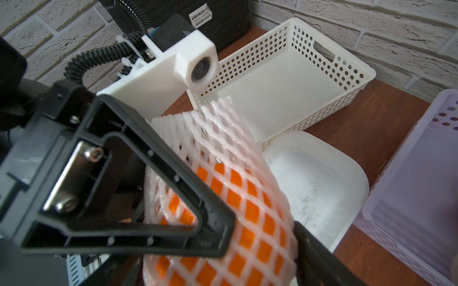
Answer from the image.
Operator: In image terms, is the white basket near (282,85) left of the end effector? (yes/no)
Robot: no
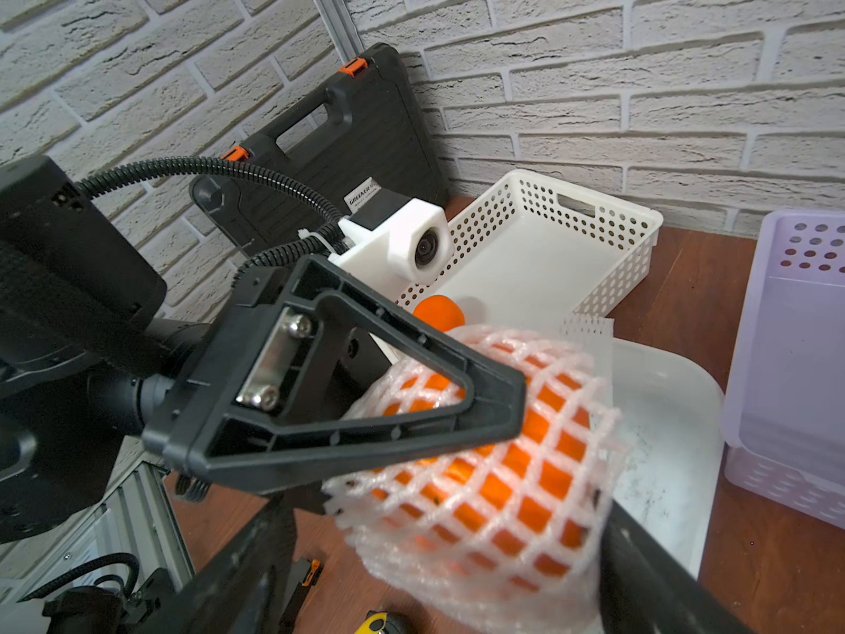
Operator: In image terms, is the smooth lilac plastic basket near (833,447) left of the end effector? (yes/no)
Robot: no
